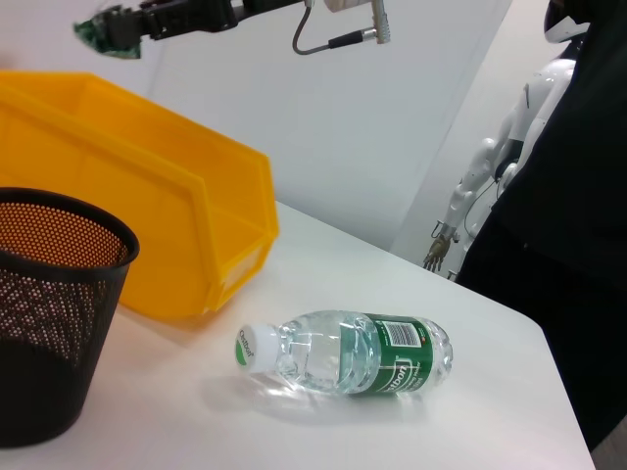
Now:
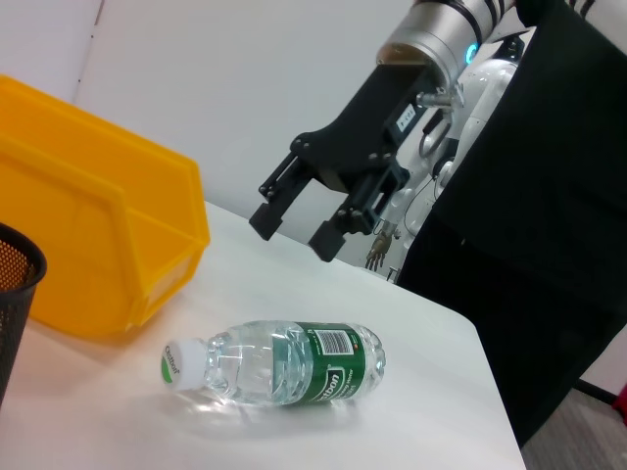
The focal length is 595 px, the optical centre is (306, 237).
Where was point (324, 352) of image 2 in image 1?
[392, 344]
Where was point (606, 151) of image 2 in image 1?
out of view
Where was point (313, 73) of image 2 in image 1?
[380, 71]
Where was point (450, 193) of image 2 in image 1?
[512, 194]
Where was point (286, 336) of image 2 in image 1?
[354, 326]
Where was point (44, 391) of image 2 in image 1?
[128, 367]
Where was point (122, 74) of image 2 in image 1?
[194, 74]
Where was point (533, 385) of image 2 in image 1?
[599, 393]
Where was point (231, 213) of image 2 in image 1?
[295, 210]
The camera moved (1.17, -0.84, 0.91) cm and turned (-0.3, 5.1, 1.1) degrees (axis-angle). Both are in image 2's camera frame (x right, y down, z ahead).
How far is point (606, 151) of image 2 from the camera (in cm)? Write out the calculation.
Same point in image 1: out of view, so can't triangulate
Estimated depth: about 92.9 cm
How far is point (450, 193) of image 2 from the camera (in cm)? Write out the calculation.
Same point in image 1: (512, 194)
Lens distortion: small
With the camera's turn undone = (512, 194) rotated by (0.3, -5.1, -1.1) degrees = (454, 189)
Disparity in x = 454 - 450 = 4 px, too small to triangulate
Estimated depth: about 105.1 cm
